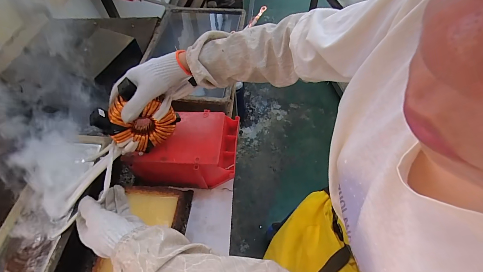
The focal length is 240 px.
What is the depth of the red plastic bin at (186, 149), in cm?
56.7
